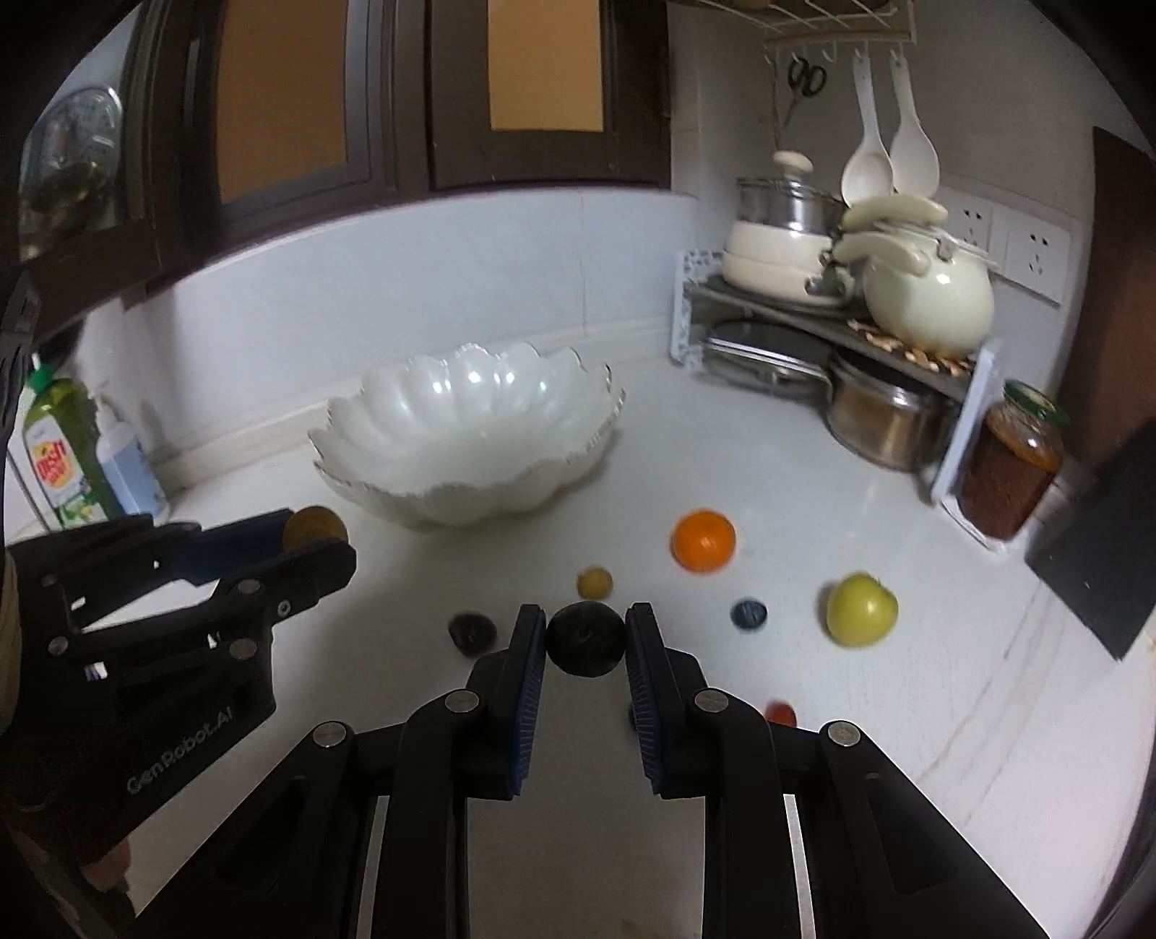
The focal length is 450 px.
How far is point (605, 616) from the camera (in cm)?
11.7
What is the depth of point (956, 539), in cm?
31.0
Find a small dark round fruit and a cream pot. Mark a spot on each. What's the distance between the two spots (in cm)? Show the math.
Small dark round fruit: pixel (584, 633), depth ~ 11.2 cm
Cream pot: pixel (945, 311), depth ~ 28.7 cm
Offset across the image ~ 39.7 cm
Depth offset = 28.7 - 11.2 = 17.5 cm
Total distance = sqrt(offset across the image**2 + depth offset**2) = sqrt(39.7**2 + 17.5**2) = 43.4 cm
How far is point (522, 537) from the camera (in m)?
0.334
